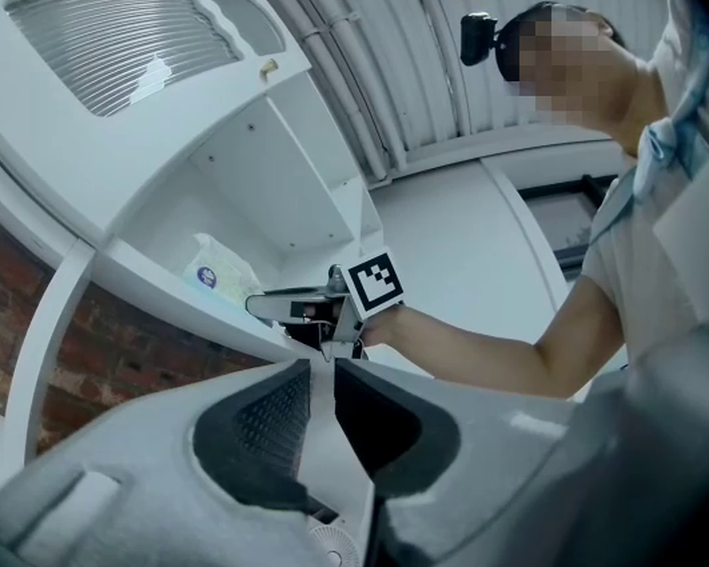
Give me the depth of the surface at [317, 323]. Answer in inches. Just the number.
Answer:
10.4
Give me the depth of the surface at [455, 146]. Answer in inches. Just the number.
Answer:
51.7
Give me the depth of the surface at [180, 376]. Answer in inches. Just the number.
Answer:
12.9
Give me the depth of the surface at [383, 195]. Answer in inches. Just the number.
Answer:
60.9
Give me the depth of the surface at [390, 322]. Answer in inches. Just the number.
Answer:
10.2
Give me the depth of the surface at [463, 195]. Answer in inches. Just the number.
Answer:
48.9
